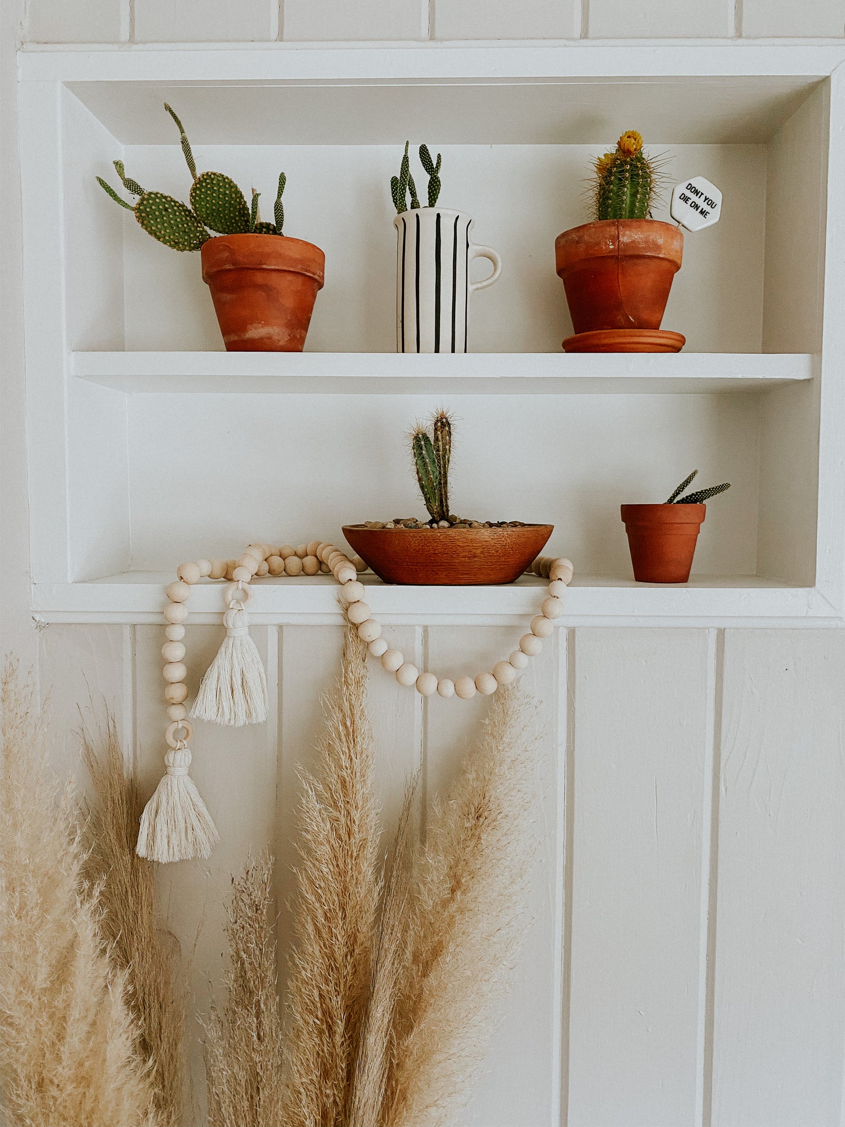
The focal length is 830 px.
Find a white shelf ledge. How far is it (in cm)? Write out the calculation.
Position in the image: (432, 374)
Endpoints: (71, 368), (809, 374)
Span in pixels = √((809 − 71)² + (374 − 368)²) = 738 px
Physical span ≈ 60.6 cm
Distance from the camera = focal length × physical span ÷ span in pixels = 830 × 60.6 ÷ 738 = 68.2 cm
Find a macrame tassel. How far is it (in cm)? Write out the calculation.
Position in the image: (233, 678)
Endpoints: (229, 723), (241, 608)
Span in pixels = √((241 − 229)² + (723 − 608)²) = 116 px
Physical span ≈ 9.5 cm
Distance from the camera = focal length × physical span ÷ span in pixels = 830 × 9.5 ÷ 116 = 68.0 cm
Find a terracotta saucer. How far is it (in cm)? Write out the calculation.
Position in the image: (625, 340)
Endpoints: (564, 342), (685, 339)
Span in pixels = √((685 − 564)² + (342 − 339)²) = 121 px
Physical span ≈ 10.2 cm
Distance from the camera = focal length × physical span ÷ span in pixels = 830 × 10.2 ÷ 121 = 70.0 cm
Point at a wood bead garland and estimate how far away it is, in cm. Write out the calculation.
Position in the image: (248, 678)
Endpoints: (167, 729), (566, 560)
Span in pixels = √((566 − 167)² + (729 − 560)²) = 433 px
Physical span ≈ 35.9 cm
Distance from the camera = focal length × physical span ÷ span in pixels = 830 × 35.9 ÷ 433 = 68.8 cm
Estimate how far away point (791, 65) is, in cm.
66.3
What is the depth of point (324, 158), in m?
0.792
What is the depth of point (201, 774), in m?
0.720
